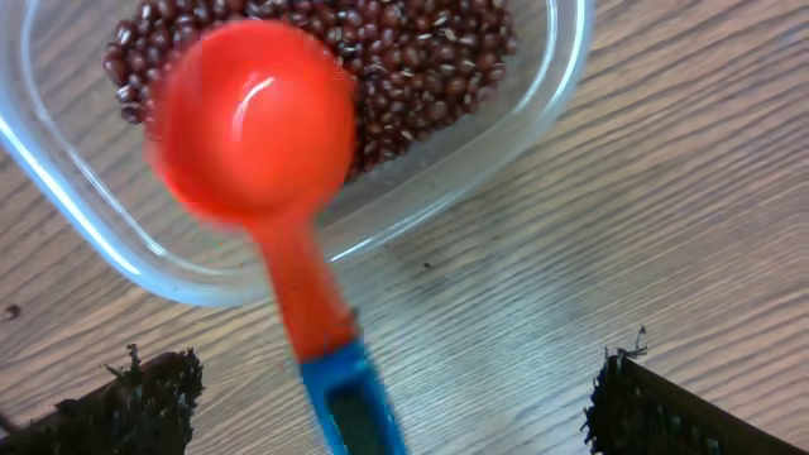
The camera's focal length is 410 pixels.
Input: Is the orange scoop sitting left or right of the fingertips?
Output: left
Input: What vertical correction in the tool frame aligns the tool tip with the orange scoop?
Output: up: 5.1 cm
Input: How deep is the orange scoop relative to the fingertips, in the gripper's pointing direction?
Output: 5.6 cm
